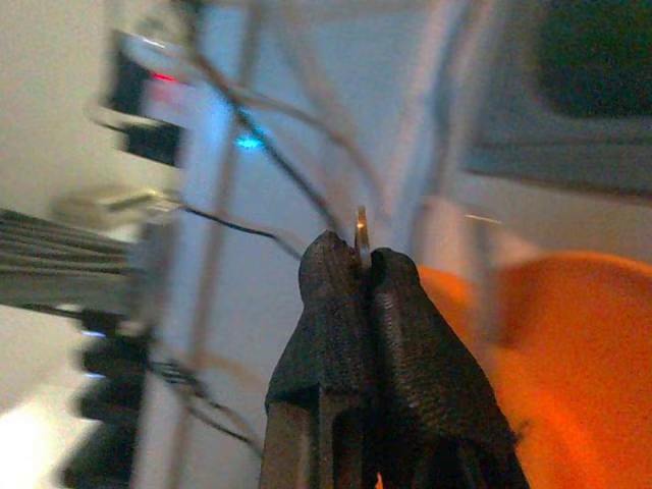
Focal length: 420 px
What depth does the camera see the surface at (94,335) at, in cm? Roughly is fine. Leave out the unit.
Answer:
50
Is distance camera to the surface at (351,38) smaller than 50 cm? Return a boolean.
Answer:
true
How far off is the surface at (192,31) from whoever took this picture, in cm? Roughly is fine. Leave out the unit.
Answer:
36
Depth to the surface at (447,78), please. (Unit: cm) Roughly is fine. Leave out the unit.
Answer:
38
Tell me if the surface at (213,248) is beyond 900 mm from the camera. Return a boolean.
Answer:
false
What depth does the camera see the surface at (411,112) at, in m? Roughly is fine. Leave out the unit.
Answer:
0.40
